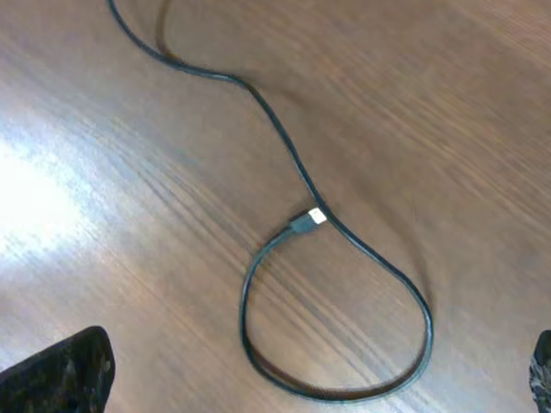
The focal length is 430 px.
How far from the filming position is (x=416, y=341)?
32.5 centimetres

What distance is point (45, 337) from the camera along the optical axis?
0.434 metres

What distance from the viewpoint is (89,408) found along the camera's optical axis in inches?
3.59

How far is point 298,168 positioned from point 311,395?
0.188m

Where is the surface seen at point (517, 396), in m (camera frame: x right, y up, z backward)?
(0.182, -0.144, -0.302)

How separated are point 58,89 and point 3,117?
0.223ft

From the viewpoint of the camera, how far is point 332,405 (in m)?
0.347

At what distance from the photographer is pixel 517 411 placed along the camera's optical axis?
30.2 cm

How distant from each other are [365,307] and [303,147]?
5.47 inches

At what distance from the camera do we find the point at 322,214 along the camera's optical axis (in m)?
0.345

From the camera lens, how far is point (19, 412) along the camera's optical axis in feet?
0.236

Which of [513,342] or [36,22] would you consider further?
[36,22]

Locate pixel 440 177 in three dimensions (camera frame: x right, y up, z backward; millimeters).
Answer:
(127, 22, -317)

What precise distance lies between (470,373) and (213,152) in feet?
0.901

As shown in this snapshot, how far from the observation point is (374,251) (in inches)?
13.13

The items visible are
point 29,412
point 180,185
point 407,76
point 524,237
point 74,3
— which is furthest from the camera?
point 74,3

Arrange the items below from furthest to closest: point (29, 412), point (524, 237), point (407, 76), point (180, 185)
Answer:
point (180, 185) > point (407, 76) > point (524, 237) > point (29, 412)

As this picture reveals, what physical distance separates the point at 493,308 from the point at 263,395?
20.3cm

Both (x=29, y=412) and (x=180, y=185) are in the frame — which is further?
(x=180, y=185)

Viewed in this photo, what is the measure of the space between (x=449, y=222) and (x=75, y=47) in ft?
1.215

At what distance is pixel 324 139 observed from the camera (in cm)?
34.4

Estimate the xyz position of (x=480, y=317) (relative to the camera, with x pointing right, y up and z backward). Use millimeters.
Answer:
(157, -85, -309)

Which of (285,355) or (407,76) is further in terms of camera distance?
(285,355)
